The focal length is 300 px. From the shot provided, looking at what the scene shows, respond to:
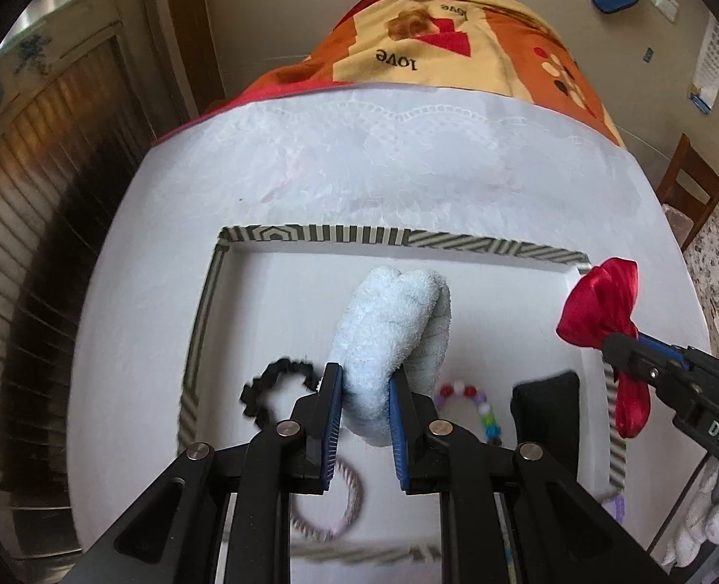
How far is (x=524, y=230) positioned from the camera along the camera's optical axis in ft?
0.894

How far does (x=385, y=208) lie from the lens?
0.268 metres

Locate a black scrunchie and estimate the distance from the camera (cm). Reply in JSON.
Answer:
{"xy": [269, 386], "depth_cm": 19.0}

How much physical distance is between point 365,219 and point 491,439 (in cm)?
21.2

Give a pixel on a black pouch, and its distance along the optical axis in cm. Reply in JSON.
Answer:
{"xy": [547, 420], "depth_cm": 16.2}

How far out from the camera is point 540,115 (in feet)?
0.905

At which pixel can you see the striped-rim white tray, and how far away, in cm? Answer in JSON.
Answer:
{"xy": [316, 235], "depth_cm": 22.4}

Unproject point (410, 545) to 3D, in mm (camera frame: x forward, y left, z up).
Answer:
(147, -34, -175)

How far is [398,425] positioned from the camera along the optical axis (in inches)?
3.27

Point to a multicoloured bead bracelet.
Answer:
(472,406)

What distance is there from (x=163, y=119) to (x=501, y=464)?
2.190 ft

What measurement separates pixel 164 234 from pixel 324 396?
0.833ft

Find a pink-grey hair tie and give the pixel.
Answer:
(332,507)

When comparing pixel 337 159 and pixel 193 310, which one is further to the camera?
pixel 337 159

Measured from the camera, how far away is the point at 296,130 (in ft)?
0.884

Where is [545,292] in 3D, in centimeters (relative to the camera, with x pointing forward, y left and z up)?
(24.0, -17.5, 0.0)

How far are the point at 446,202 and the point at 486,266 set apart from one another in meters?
0.074

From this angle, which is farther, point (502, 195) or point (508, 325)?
point (502, 195)

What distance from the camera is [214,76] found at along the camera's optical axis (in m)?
0.479

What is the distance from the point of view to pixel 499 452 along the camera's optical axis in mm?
69

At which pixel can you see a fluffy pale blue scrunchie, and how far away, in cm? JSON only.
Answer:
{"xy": [390, 328], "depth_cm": 11.7}

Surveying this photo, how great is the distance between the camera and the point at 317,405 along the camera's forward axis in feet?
0.309

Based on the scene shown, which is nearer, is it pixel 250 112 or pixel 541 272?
pixel 541 272
